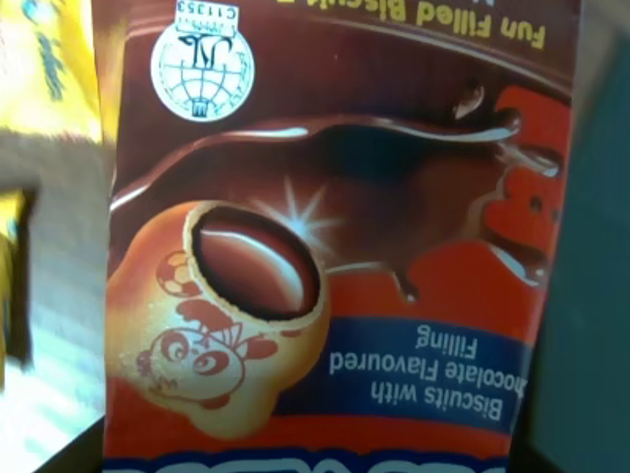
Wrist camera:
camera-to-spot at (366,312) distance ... 62 millimetres
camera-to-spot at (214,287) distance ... 60 millimetres
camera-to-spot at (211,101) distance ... 61 millimetres
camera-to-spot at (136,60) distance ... 60 millimetres
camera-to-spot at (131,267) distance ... 60 millimetres
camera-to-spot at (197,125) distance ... 61 millimetres
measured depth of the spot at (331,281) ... 62 millimetres
